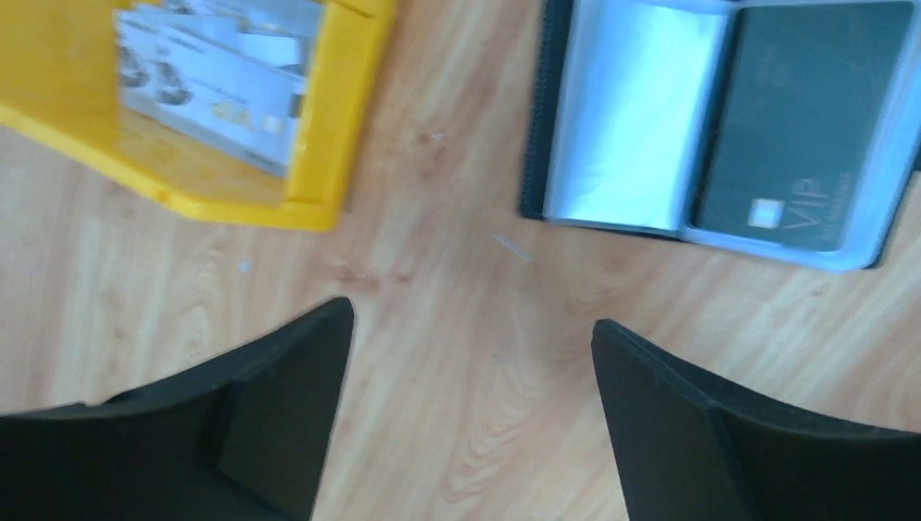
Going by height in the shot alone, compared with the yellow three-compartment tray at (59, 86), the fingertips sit lower.
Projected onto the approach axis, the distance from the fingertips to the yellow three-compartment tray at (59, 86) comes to 145 millimetres.
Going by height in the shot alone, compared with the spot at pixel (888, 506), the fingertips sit higher.
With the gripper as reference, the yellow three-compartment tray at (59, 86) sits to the left.
